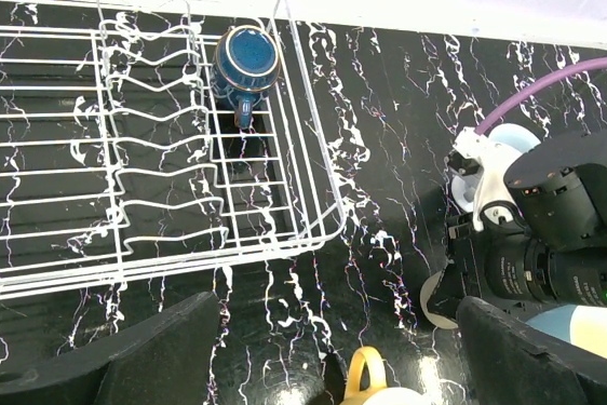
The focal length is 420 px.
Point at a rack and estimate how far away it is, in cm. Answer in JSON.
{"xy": [130, 179], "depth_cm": 42.9}
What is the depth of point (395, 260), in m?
0.497
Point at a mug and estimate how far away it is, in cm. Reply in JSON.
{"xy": [245, 69], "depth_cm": 39.6}
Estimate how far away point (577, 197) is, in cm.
24.2
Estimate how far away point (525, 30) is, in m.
0.707
